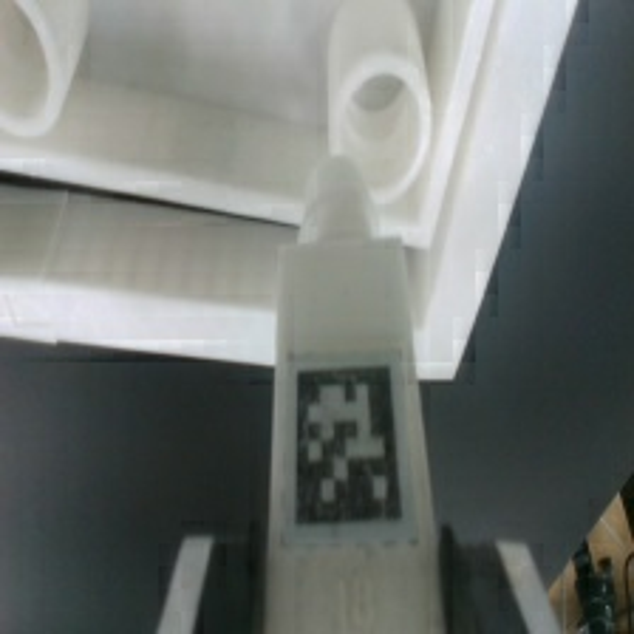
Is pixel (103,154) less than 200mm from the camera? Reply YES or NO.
YES
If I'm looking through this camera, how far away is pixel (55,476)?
about 271mm
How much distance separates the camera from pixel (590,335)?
about 225mm
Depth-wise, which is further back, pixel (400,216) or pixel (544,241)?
pixel (544,241)
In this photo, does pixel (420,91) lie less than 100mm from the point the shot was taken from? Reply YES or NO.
NO
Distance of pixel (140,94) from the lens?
about 158mm
